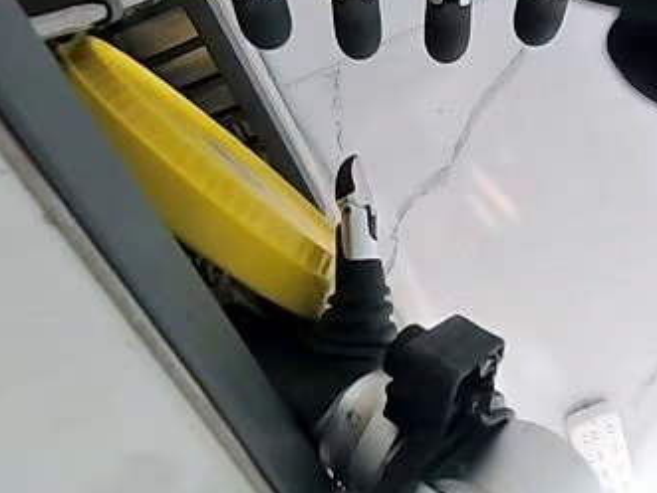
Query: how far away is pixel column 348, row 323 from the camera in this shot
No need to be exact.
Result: It's roughly 29cm from the lens.
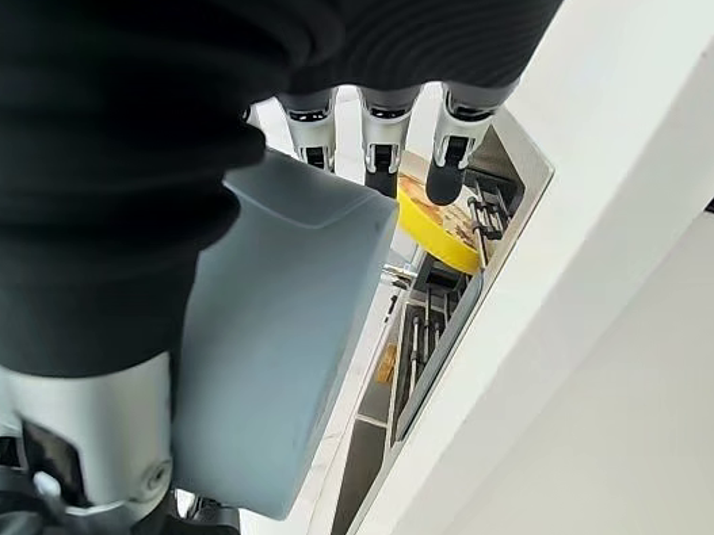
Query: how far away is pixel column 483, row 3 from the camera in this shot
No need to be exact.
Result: It's roughly 6cm from the lens.
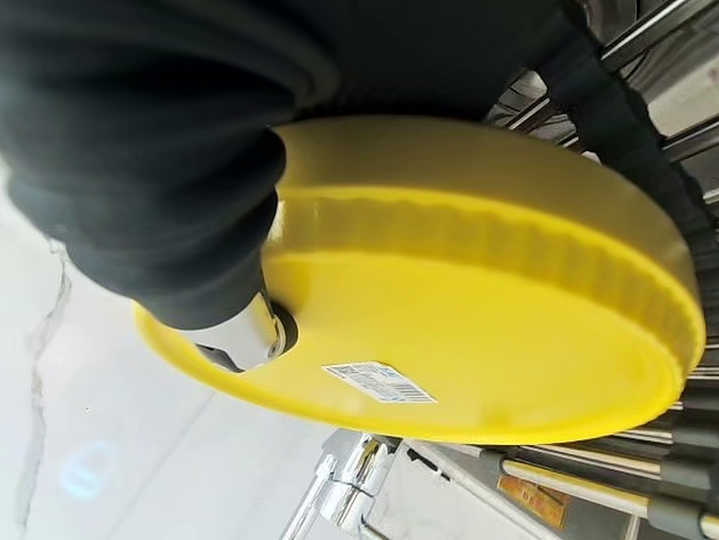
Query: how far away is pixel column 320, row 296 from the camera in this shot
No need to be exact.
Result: It's roughly 12cm from the lens.
